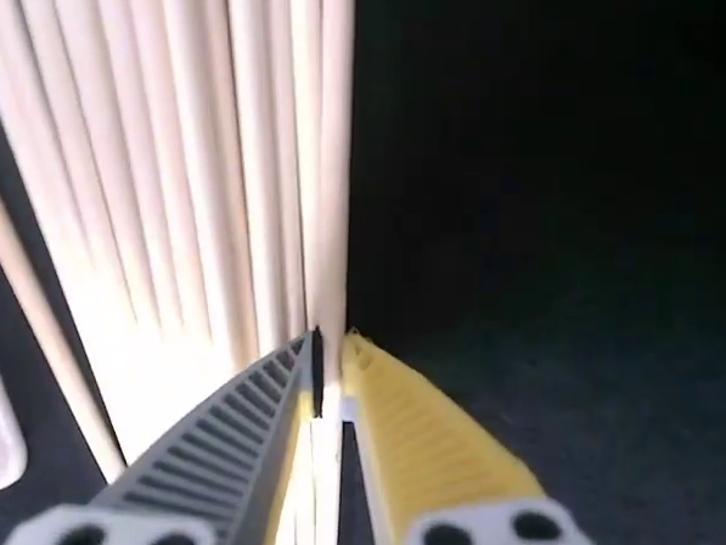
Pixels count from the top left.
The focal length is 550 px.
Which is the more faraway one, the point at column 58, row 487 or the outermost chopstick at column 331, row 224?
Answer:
the point at column 58, row 487
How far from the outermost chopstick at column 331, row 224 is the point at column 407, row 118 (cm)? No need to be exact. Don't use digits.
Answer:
three centimetres
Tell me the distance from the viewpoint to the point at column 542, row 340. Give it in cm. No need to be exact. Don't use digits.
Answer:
twelve centimetres
